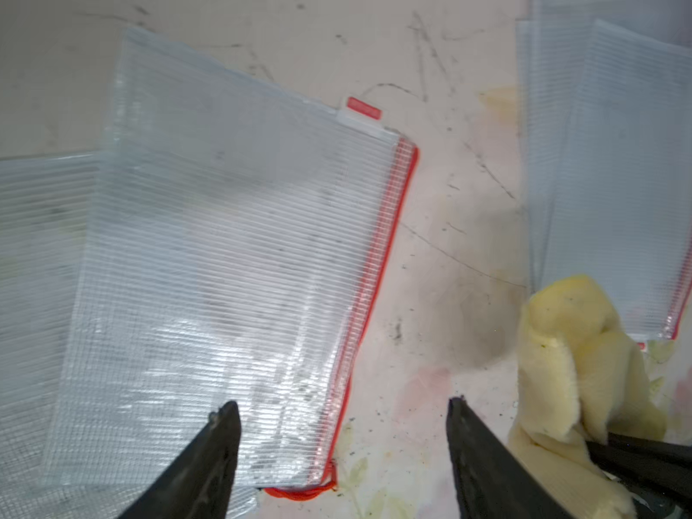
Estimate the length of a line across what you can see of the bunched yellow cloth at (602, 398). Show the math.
Physical size: about 7.5 cm
Endpoints: (518, 390), (655, 404)
Size in the image = sqrt((655 - 518)^2 + (404 - 390)^2) = 138 px
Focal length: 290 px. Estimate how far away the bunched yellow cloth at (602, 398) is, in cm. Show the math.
Distance = focal length * physical size / size in the image = 290 * 7.5 / 138 = 15.8 cm
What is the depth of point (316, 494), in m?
0.227
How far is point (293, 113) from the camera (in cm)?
17.6
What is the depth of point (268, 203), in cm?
18.1
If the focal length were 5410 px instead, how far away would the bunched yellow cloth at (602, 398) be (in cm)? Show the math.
Distance = focal length * physical size / size in the image = 5410 * 7.5 / 138 = 294.0 cm
